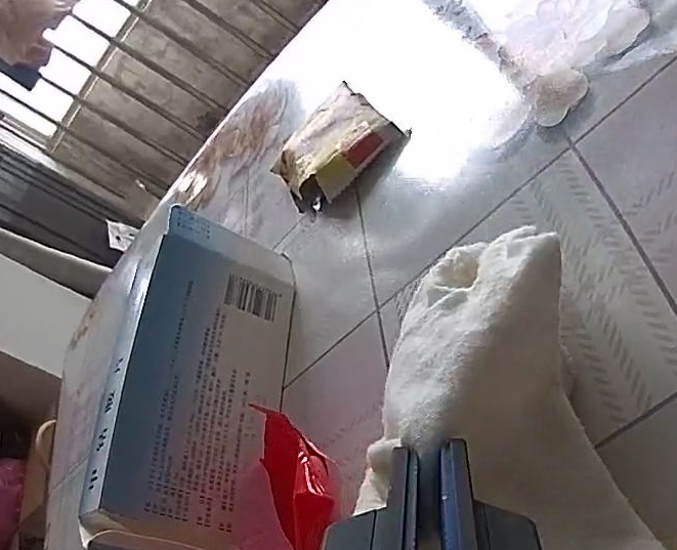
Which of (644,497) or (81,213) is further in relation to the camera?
(81,213)

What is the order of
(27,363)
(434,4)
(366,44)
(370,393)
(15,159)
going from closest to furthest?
1. (370,393)
2. (434,4)
3. (366,44)
4. (27,363)
5. (15,159)

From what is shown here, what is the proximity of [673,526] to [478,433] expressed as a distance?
0.052m

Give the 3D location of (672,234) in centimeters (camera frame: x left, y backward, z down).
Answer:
(-9.1, -15.5, -1.2)

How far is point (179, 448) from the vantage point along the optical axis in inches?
9.29

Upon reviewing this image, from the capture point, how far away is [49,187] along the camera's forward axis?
1.837m

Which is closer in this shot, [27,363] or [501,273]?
[501,273]

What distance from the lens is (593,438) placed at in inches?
5.82

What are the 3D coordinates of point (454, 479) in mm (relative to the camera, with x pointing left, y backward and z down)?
(-19, -99, 34)

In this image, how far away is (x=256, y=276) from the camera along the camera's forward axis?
29.9 centimetres

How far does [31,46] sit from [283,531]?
6.188ft

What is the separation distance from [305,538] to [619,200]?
146 mm

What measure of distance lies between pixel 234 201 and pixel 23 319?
1.177 meters

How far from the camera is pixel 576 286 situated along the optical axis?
17.6cm

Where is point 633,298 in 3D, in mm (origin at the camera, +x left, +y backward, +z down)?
(-80, -158, 6)

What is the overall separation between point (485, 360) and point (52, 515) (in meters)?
0.519

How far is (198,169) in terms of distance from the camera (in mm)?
544

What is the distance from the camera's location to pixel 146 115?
2504 millimetres

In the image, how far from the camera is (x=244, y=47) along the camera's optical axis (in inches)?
93.59

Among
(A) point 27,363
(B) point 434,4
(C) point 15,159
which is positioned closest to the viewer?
(B) point 434,4

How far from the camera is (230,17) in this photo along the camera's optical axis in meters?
2.284

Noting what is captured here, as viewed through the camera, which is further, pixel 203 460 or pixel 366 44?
pixel 366 44

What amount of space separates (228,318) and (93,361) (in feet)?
1.181
